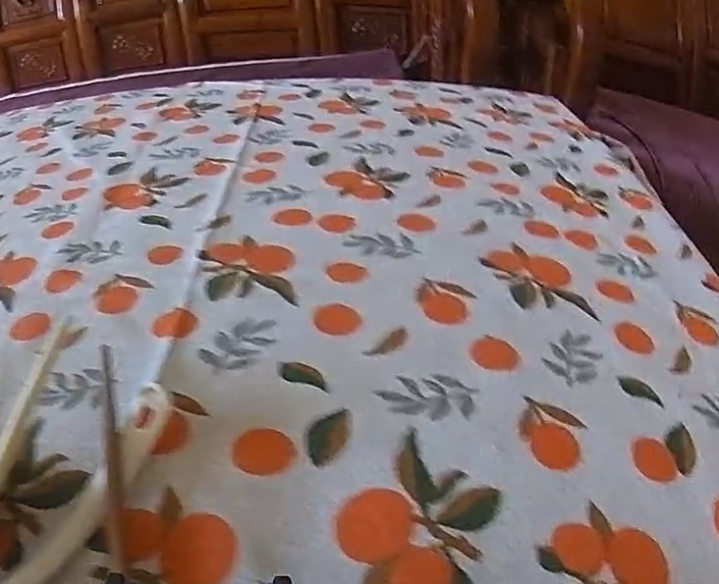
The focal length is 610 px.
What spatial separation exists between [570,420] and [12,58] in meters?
1.355

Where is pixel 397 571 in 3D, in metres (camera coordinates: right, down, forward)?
(0.014, 0.078, 0.161)

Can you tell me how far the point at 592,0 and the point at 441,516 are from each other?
0.670 metres

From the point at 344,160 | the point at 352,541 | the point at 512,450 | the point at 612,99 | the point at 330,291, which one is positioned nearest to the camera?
the point at 352,541

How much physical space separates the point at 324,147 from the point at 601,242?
0.649 ft

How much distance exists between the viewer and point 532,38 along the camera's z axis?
0.801m

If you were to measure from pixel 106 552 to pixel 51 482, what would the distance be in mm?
38

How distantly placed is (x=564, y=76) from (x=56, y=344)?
664 millimetres

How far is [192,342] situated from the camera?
24.1 cm

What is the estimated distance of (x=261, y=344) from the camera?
0.791 ft

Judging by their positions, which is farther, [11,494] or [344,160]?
[344,160]

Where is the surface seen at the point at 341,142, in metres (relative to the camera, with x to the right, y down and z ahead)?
(-0.009, -0.109, 0.434)

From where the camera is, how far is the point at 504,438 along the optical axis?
20.7 centimetres

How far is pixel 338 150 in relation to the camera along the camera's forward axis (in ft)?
1.381

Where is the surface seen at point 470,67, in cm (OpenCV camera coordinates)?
(13.8, -26.3, 66.4)

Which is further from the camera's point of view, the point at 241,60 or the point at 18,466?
the point at 241,60

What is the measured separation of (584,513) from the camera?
7.17 inches

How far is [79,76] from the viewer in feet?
3.794

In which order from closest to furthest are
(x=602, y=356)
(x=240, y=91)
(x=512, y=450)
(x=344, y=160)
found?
(x=512, y=450) → (x=602, y=356) → (x=344, y=160) → (x=240, y=91)

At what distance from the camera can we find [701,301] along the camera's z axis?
0.299 meters

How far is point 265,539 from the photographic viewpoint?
16.6 cm

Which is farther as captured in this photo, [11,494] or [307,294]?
[307,294]

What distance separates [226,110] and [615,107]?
2.374 feet
